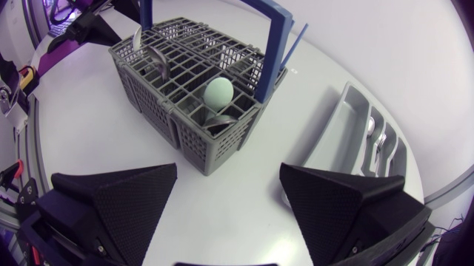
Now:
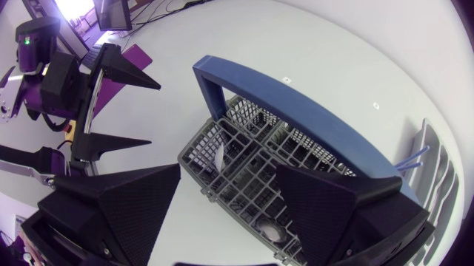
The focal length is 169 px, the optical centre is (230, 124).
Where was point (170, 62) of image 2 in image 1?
[123, 31]
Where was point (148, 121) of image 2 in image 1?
[92, 67]
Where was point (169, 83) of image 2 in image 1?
hidden
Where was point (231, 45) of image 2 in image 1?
hidden
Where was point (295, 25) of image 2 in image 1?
[232, 17]
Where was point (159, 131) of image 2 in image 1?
[99, 73]
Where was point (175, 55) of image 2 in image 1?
[128, 27]
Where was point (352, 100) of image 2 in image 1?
hidden
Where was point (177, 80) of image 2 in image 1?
hidden
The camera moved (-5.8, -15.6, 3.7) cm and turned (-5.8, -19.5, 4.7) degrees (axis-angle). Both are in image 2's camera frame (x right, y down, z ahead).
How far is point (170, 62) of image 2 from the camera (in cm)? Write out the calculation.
In image 1: (123, 31)
Lens distortion: too large to triangulate
Depth by eye ≈ 46.0 cm
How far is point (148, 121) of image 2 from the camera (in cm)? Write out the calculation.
In image 1: (92, 67)
Lens distortion: too large to triangulate
Depth by eye ≈ 36.9 cm
